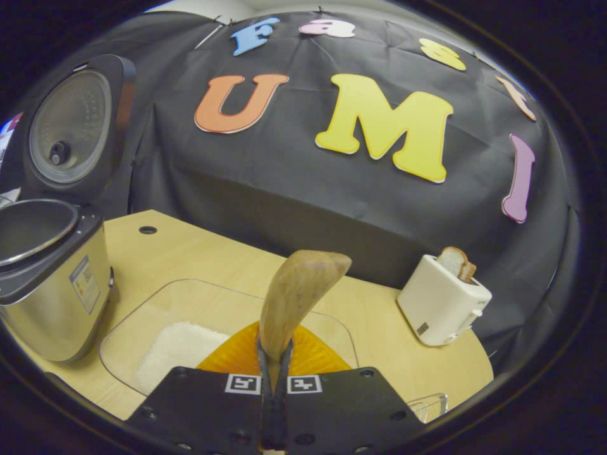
Question: Tell me how much more distant the pale wooden desk located at (224, 259) is than the wooden spoon located at (296, 297).
1: 75.4 cm
2: 36.0 cm
3: 158.0 cm
Answer: 2

Question: Find the depth of the spot at (326, 191).
1: 53.3 cm
2: 28.5 cm
3: 99.9 cm
4: 15.2 cm
Answer: 1

Question: Range to the toaster located at (442, 297)?
1: 64.8 cm
2: 31.7 cm
Answer: 2

Question: Please compute the straight-line distance between the toaster located at (442, 297) and the pale wooden desk located at (224, 259).
1: 75.8 cm
2: 118.7 cm
3: 186.1 cm
4: 48.3 cm
Answer: 4

Question: If I'm looking through this camera, how far away is the spot at (347, 225)?
1: 33.6 cm
2: 53.6 cm
3: 85.4 cm
Answer: 2

Question: camera to the spot at (300, 383) distance pls
1: 6.0 cm
2: 2.7 cm
Answer: 1

Question: how much further is the spot at (442, 303) than the spot at (300, 287) from the cam
1: 21.6 cm
2: 147.7 cm
3: 77.8 cm
4: 40.9 cm
Answer: 1

